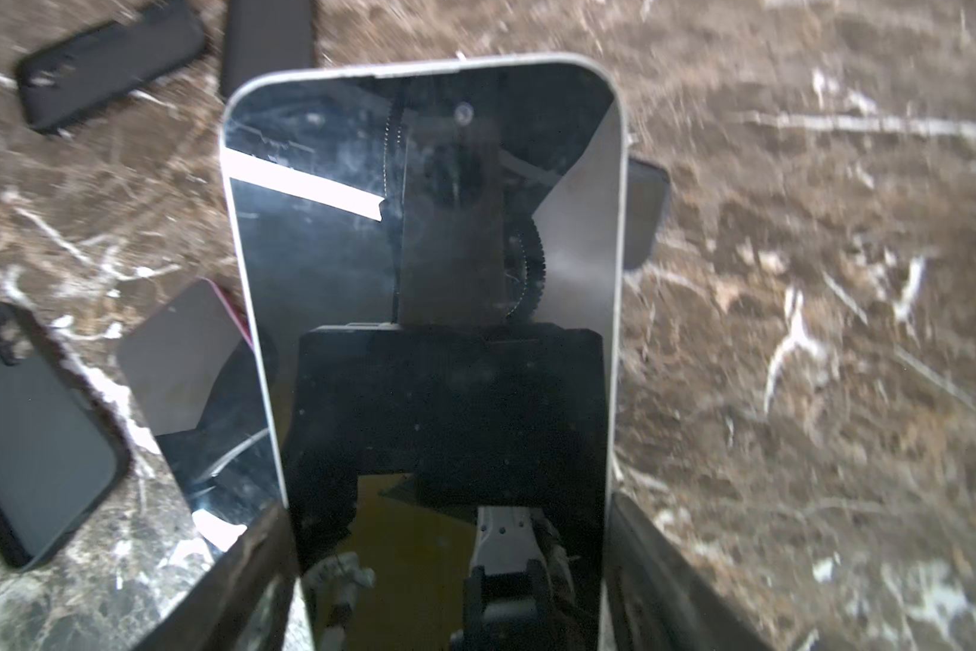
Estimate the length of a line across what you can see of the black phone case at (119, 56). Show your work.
Real size ≈ 15.4 cm
Opposite edges: (21, 102), (199, 19)
Size in pixels = sqrt((199 - 21)^2 + (102 - 19)^2) = 196 px
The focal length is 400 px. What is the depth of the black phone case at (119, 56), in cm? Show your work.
Distance = focal length * real size / size in pixels = 400 * 15.4 / 196 = 31.4 cm
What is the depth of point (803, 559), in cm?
19.1
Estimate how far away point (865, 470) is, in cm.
20.0
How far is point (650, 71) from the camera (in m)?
0.29
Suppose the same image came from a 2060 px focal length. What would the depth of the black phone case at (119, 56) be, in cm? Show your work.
Distance = focal length * real size / size in pixels = 2060 * 15.4 / 196 = 161.9 cm
